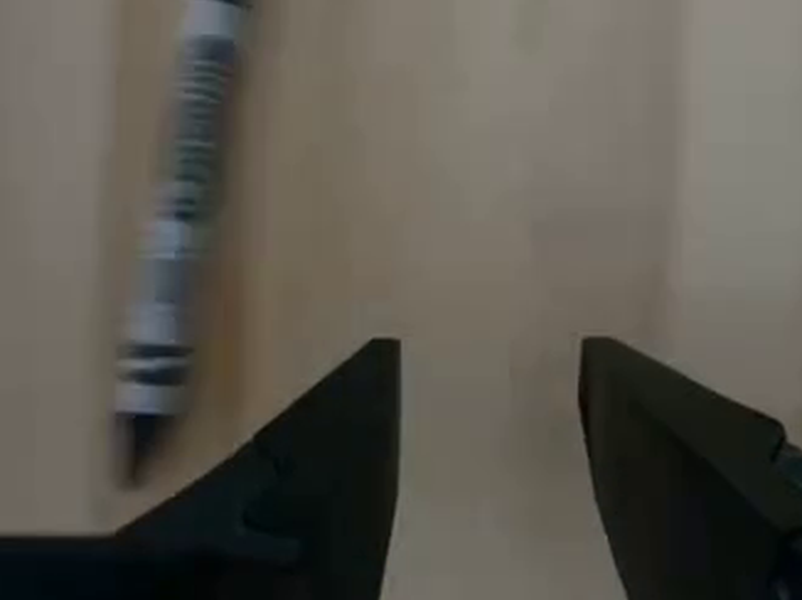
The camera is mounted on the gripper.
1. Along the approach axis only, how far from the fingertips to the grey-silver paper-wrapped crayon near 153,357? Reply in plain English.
Around 0.015 m forward.
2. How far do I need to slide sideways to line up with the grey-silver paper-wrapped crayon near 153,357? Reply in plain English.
Something like 0.055 m to the left.
